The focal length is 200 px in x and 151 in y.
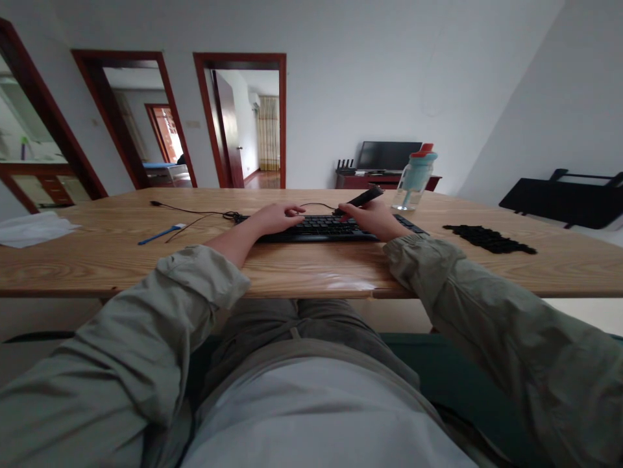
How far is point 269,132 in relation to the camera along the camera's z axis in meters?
5.175

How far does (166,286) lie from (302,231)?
287mm

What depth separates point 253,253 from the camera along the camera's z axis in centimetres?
36.1

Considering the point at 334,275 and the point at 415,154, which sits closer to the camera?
the point at 334,275

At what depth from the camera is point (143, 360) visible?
0.159 metres

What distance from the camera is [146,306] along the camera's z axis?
183 millimetres

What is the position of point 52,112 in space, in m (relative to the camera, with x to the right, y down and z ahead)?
(-2.210, -1.377, 1.437)

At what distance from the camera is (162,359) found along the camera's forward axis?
0.171 metres

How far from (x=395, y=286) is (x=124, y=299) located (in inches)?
13.26

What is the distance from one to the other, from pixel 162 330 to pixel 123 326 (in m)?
0.033

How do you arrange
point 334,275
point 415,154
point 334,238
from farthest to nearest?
point 415,154
point 334,238
point 334,275

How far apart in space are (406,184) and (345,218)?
1.144 ft

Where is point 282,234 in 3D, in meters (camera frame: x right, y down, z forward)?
(-0.062, 0.000, 0.421)

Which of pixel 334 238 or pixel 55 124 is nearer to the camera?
pixel 334 238

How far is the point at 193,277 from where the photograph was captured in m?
0.209

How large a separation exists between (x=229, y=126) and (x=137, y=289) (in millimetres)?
3069

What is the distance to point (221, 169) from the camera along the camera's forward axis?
8.407ft

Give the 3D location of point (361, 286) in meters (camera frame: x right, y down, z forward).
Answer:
(0.070, 0.099, 0.303)

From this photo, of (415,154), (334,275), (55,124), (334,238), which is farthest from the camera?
(55,124)

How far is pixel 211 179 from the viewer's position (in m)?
2.584

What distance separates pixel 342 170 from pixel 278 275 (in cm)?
256.7

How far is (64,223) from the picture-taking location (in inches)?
16.98
